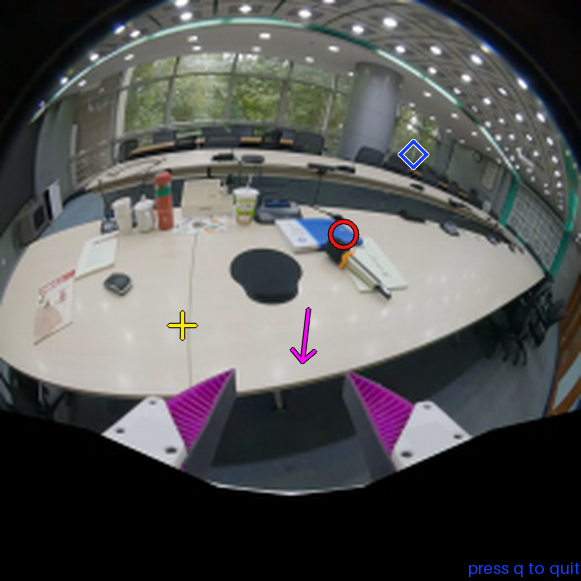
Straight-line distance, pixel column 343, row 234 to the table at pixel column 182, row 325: 66.2 cm.
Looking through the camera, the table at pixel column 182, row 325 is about 46.8 cm away.
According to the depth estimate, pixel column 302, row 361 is 45.4 cm from the camera.
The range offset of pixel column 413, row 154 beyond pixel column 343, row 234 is 476.5 cm.
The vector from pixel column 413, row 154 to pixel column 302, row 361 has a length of 798.9 cm.
